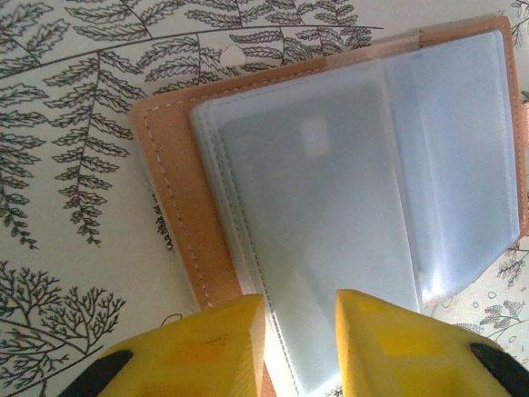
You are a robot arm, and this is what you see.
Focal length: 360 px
Q: To center the fern-print cloth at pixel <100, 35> on the gripper's axis, what sideways and vertical motion is required? Measure in millimetres.
A: 47 to the left, 66 up
Q: Is the card holder at pixel <364, 176> positioned to the left or right of the gripper in this frame?
A: right
Q: Distance from the jaw tips to the fern-print cloth along the approach axis? Measure in millimetres. Digits only.
A: 19
Q: What is the projected distance from the fingertips to the card holder at pixel <364, 176> along the approach direction? Measure in millimetres. Digits only.
A: 29
Q: Self-check: in my camera frame, up or down to aim at the card holder at pixel <364, 176>?
A: up
